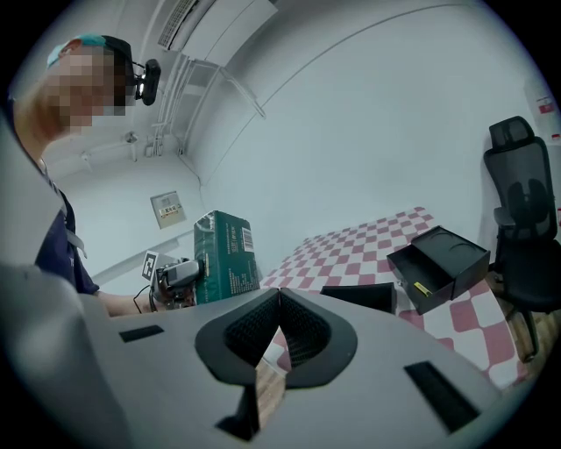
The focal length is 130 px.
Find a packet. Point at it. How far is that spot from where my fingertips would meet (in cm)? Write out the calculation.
Where the fingertips would meet: at (272, 285), depth ≈ 10.7 cm
Packet: at (227, 257), depth ≈ 19.3 cm
Ahead = object depth - fingertip depth = 19.3 - 10.7 = 8.6 cm
Right of the fingertips ≈ -7.6 cm
Down from the fingertips ≈ 0.0 cm
Total distance = √(ahead² + right² + down²) = √(8.6² + (-7.6)² + 0.0²) = 11.5 cm
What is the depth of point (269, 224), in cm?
154.1
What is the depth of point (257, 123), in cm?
116.2
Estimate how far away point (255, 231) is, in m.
1.729
